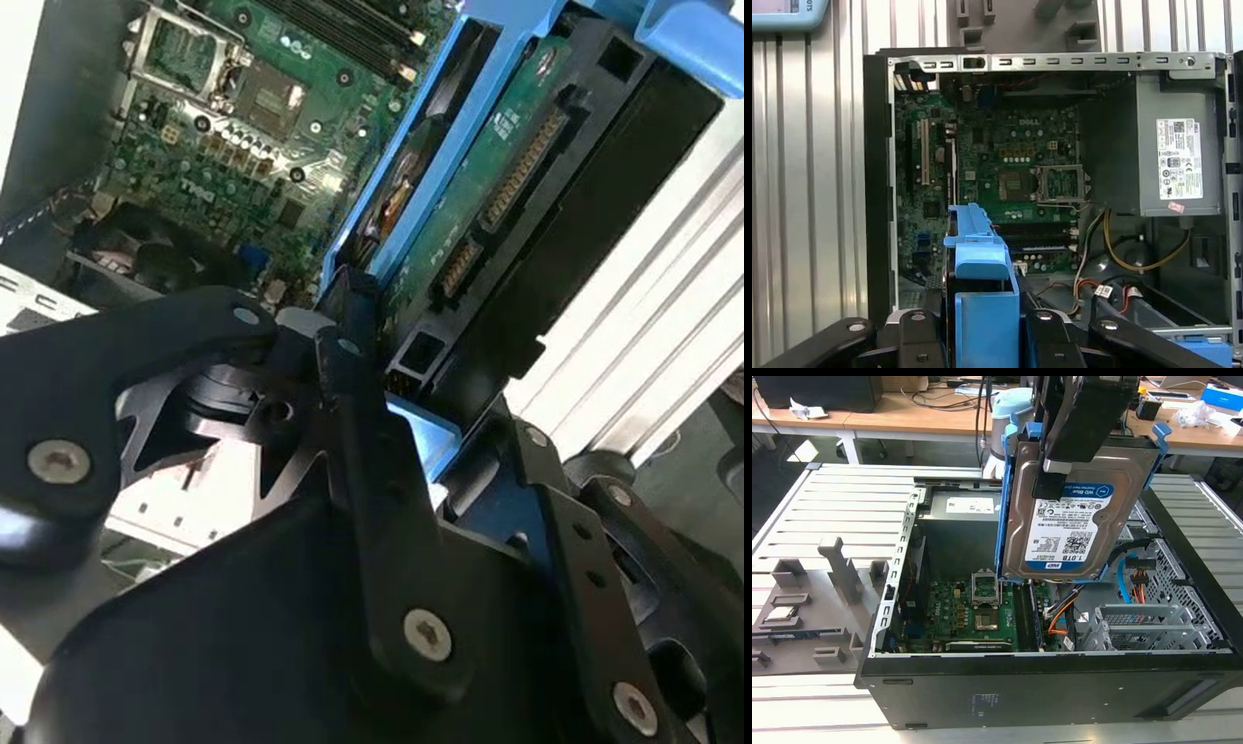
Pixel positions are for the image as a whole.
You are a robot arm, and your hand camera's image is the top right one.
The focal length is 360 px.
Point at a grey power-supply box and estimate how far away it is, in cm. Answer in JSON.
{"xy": [1171, 151], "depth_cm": 34.1}
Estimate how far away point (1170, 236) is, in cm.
44.7
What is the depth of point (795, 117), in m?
0.494
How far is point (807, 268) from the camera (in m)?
0.489
